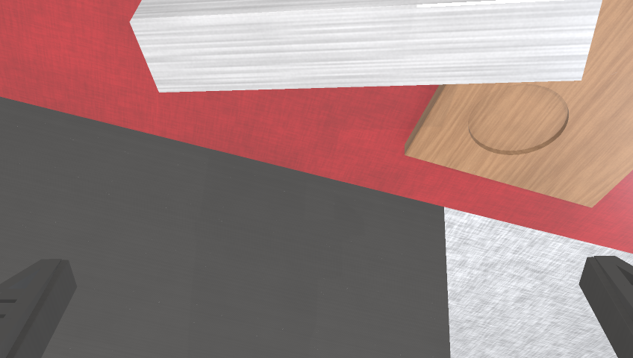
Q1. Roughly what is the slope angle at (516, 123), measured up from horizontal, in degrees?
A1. 0

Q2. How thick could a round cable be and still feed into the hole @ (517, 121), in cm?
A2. 4.9

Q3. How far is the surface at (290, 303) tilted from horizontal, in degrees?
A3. 90

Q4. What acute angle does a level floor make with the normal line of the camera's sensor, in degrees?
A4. 41

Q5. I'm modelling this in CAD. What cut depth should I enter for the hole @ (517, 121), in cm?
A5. 0.3

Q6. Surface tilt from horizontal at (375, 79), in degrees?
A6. 0

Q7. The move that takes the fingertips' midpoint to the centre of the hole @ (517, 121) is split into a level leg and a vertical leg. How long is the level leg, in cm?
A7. 14.6

